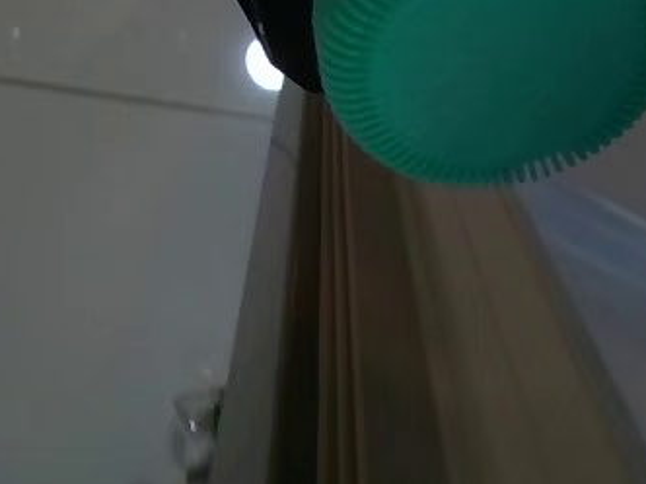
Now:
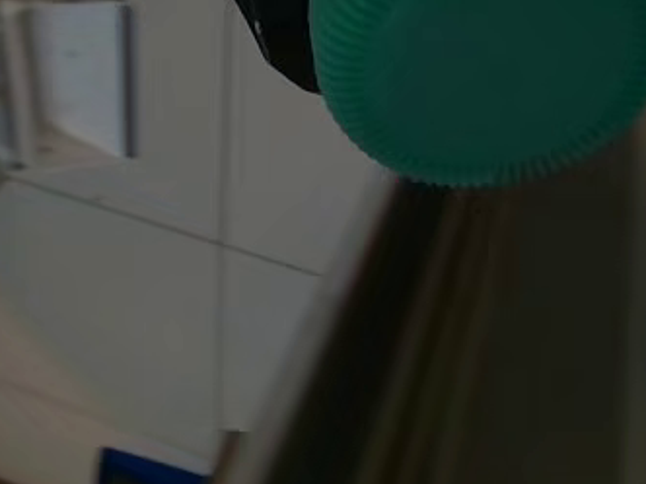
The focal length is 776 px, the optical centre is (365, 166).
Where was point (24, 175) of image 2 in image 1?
out of view
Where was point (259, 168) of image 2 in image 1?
out of view
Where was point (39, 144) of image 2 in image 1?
out of view
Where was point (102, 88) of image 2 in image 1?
out of view
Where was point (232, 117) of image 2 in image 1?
out of view
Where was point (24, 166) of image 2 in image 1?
out of view
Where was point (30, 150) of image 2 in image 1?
out of view
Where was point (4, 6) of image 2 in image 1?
out of view
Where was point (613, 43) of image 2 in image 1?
on the gripper
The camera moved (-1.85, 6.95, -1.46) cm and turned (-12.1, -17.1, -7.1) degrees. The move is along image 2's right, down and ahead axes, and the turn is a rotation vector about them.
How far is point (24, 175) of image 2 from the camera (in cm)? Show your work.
In image 1: out of view, so can't triangulate
Depth by eye ≈ 114.9 cm
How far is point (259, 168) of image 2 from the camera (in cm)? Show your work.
In image 1: out of view, so can't triangulate
Depth by eye ≈ 101.4 cm
